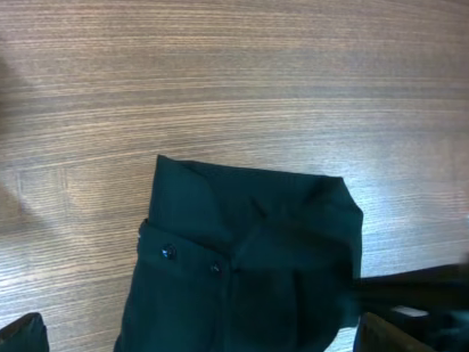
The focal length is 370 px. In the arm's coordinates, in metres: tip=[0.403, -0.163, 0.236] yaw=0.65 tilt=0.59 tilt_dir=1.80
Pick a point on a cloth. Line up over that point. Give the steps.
Cloth: pixel (247, 267)
Where the gripper would land: (129, 258)
Error right in the image ≈ 0.087 m
Error up in the image ≈ -0.002 m
Image right, in the arm's axes = (cos(yaw), sin(yaw)) = (cos(0.65), sin(0.65)) = (0.796, 0.605)
Image up, in the arm's axes = (-sin(yaw), cos(yaw)) = (-0.605, 0.796)
Move = error right × image right + error up × image up = 0.087 × (0.796, 0.605) + (-0.002) × (-0.605, 0.796) = (0.070, 0.051) m
Target = tip + move = (0.403, -0.163) + (0.070, 0.051) = (0.473, -0.112) m
Distance to move = √(0.070² + 0.051²) = 0.087 m
Already lined up (within 0.02 m)? 0.087 ≥ 0.02, so no
